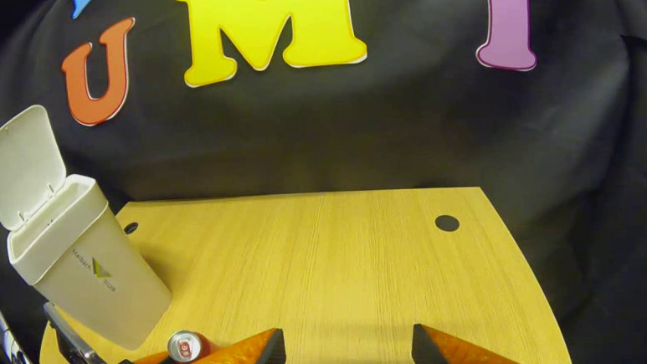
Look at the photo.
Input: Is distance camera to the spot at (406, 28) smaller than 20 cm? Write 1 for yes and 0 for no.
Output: 0
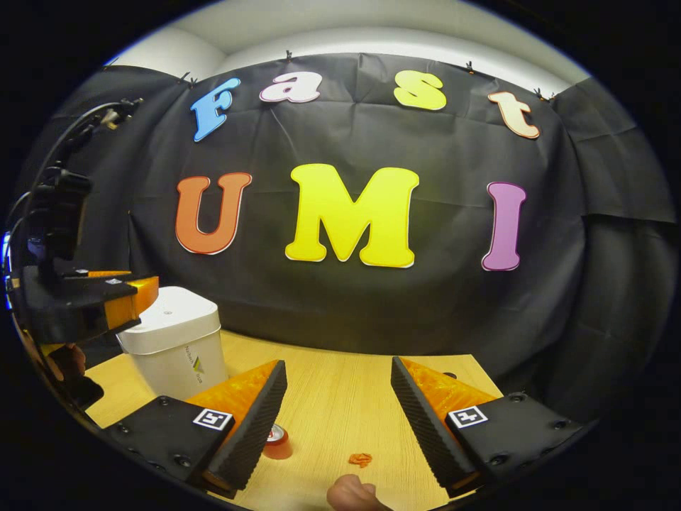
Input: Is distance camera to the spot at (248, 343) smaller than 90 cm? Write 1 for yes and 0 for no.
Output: 1
